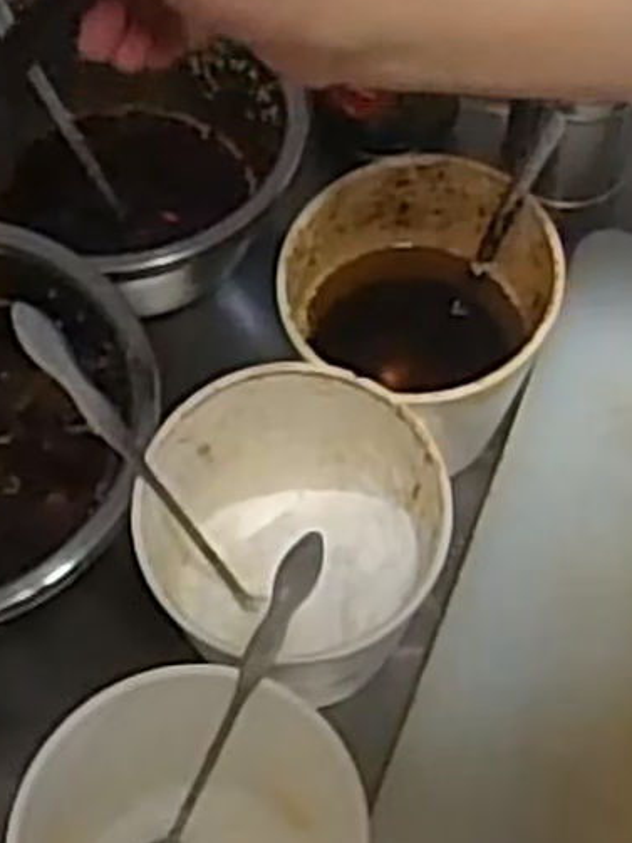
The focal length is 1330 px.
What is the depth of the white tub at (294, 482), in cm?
52.2
